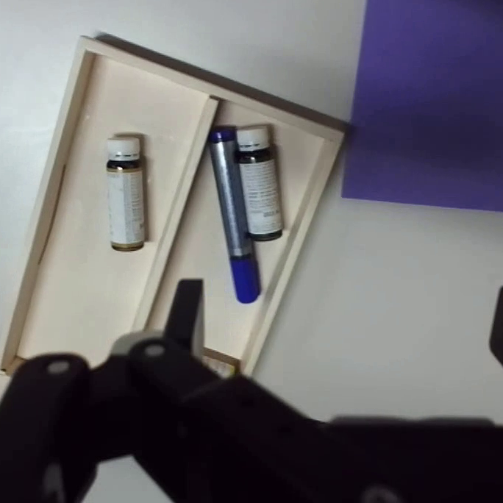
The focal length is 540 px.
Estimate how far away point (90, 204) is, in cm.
39.4
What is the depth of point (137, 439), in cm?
11.6
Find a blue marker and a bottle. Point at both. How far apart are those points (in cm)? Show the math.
Blue marker: pixel (233, 202), depth ≈ 37.7 cm
Bottle: pixel (260, 186), depth ≈ 37.1 cm
Gap across the image ≈ 2.2 cm
Depth gap = 37.7 - 37.1 = 0.6 cm
Distance = √(gap across the image² + depth gap²) = √(2.2² + 0.6²) = 2.3 cm
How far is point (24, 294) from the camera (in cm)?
40.5
